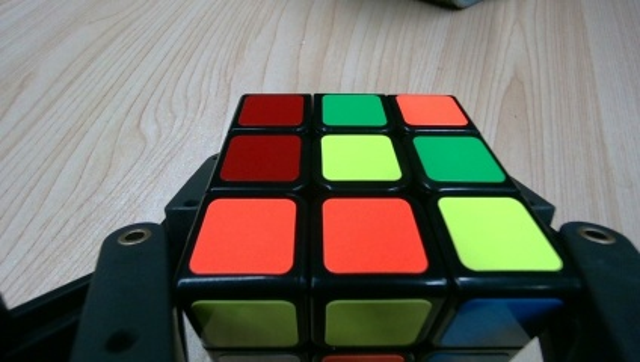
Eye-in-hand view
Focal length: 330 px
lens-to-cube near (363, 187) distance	74 mm
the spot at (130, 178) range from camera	132 mm
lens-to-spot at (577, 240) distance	67 mm
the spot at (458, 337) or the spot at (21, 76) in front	The spot at (458, 337)
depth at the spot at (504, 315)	63 mm
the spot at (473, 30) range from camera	189 mm
